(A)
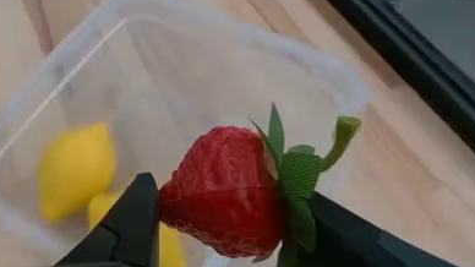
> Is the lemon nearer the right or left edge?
left
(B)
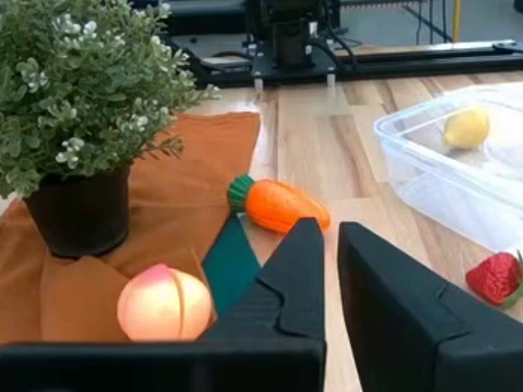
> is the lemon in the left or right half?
right
